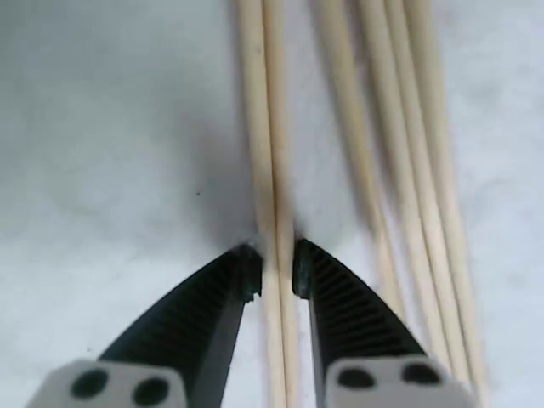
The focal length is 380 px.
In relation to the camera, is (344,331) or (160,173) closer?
(344,331)

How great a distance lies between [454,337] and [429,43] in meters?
0.116

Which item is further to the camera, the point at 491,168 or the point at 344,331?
the point at 491,168

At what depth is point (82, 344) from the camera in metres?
0.155

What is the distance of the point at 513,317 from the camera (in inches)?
6.89

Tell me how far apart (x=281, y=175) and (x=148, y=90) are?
5.0 centimetres

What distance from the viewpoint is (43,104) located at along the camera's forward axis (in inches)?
4.68

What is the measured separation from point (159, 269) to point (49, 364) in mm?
63

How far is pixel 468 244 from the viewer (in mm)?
153

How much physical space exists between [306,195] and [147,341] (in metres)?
0.070

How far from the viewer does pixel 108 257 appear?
141 millimetres

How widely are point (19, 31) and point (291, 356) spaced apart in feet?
0.476

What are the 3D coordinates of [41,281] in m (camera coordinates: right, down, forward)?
(-0.083, 0.031, 0.142)

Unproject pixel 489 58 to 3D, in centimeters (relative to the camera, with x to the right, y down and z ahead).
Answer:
(7.4, -4.7, 12.9)

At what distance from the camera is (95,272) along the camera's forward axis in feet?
0.469

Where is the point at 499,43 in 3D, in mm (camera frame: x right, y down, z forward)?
(77, -51, 127)

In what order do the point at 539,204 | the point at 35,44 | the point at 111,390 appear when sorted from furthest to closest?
the point at 539,204
the point at 35,44
the point at 111,390

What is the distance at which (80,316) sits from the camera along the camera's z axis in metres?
0.149

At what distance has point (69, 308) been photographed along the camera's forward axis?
14.8 centimetres

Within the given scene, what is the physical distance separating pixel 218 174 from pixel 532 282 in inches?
5.68

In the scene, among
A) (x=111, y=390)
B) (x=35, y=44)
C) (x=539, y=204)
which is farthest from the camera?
(x=539, y=204)

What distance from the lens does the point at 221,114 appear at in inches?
4.96

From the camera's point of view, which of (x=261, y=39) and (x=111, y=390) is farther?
(x=261, y=39)
